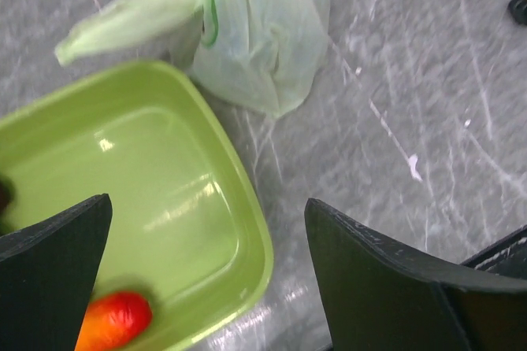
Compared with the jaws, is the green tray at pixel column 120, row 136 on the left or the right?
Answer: left
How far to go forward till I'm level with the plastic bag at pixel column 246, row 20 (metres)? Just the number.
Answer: 0.209
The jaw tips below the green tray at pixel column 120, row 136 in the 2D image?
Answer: yes
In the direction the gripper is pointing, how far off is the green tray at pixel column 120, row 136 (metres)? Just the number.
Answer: 0.208
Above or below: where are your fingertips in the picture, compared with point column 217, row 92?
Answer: below
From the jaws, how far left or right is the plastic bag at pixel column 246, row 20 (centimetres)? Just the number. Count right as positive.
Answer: +2.6
